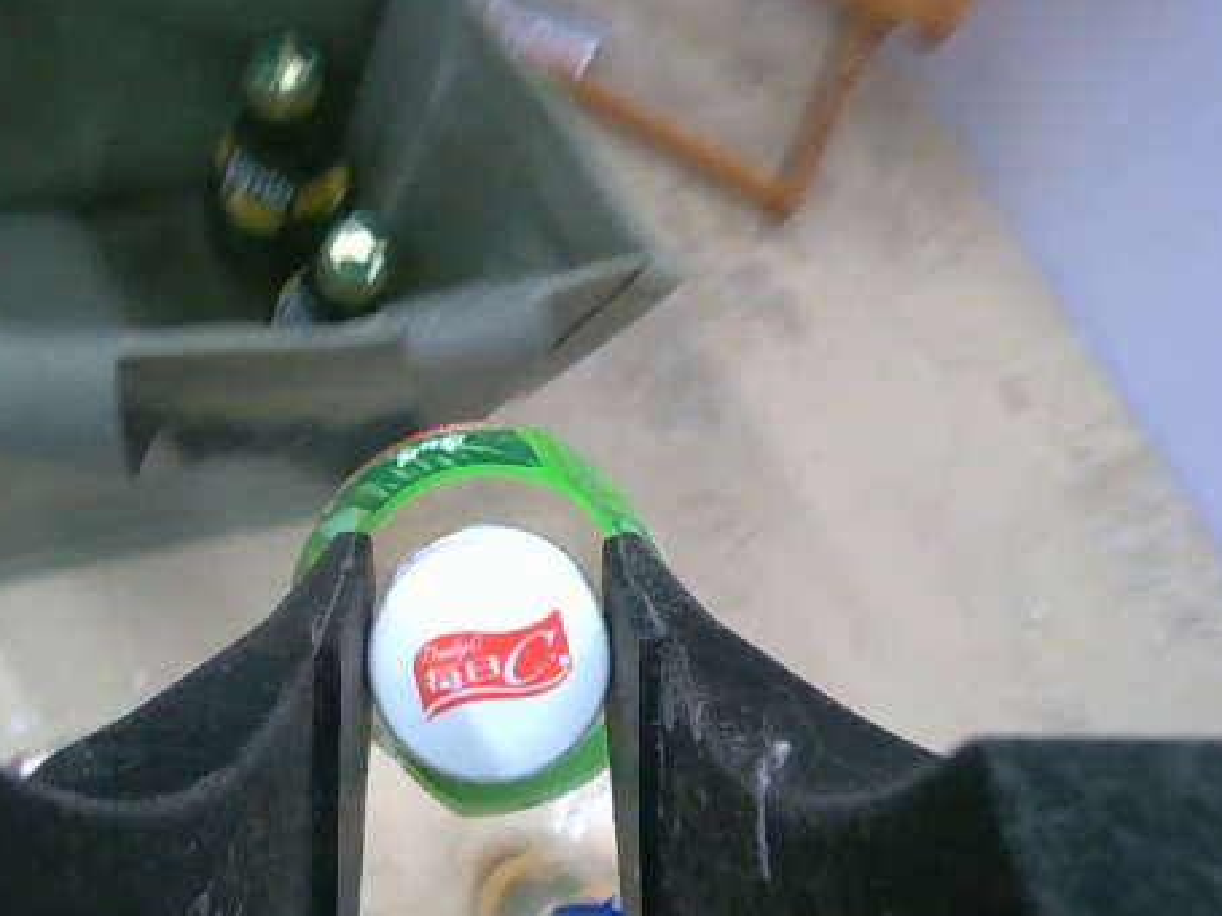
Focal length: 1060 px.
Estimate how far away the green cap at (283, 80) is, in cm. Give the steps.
Real span ≈ 3.2 cm
Edges: (265, 117), (302, 42)
Apparent span = √((302 − 265)² + (117 − 42)²) = 84 px
Depth = focal length × real span ÷ apparent span = 1060 × 3.2 ÷ 84 = 40.4 cm
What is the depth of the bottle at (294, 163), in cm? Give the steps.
Real span ≈ 5.8 cm
Edges: (224, 137), (350, 185)
Apparent span = √((350 − 224)² + (185 − 137)²) = 135 px
Depth = focal length × real span ÷ apparent span = 1060 × 5.8 ÷ 135 = 45.5 cm
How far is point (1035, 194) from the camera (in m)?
0.677
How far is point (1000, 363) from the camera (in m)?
0.675
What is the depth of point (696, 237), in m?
0.644
